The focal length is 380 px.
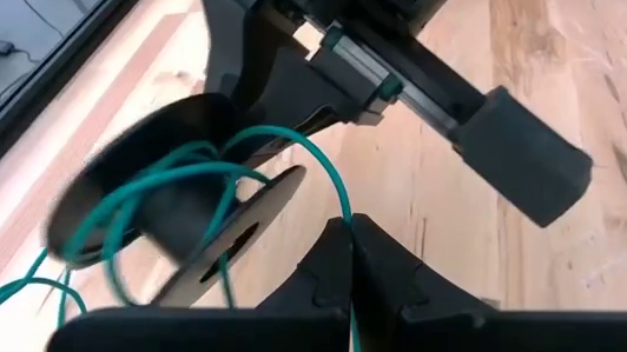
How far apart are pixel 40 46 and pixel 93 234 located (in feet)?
8.087

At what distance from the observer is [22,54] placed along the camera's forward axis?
1993mm

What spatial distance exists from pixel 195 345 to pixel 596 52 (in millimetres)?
294

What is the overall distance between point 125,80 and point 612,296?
361 millimetres

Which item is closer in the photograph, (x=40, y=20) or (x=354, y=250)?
(x=354, y=250)

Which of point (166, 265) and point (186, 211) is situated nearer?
point (186, 211)

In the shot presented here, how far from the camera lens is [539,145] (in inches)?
3.62

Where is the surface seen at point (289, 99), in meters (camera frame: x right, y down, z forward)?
(-0.007, -0.024, 0.119)

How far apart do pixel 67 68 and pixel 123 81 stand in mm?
66

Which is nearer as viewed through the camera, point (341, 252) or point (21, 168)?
point (341, 252)

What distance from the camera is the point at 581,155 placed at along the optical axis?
9.2cm

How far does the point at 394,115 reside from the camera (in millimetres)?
242

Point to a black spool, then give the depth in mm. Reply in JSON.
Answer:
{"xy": [189, 232], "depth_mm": 106}

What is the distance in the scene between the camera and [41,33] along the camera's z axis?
2.101 meters

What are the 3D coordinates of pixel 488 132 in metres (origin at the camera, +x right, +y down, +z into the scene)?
(0.044, -0.011, 0.095)

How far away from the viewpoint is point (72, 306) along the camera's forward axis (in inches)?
8.22

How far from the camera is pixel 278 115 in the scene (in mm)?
124

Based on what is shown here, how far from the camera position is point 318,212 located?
0.693 ft
